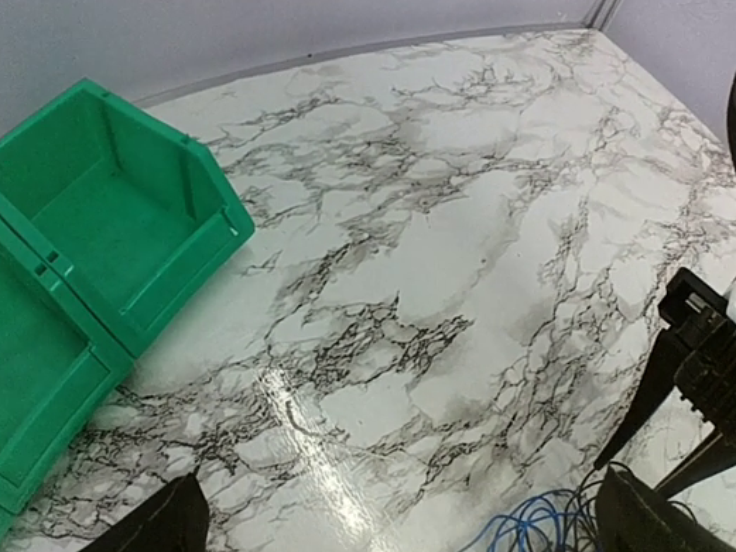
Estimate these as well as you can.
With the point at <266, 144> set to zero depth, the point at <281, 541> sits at -0.155 m.
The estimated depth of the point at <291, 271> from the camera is 0.337 m.
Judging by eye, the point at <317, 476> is 0.266 m from the camera.
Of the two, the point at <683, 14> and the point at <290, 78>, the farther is the point at <683, 14>.
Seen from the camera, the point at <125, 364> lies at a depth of 0.250 m.
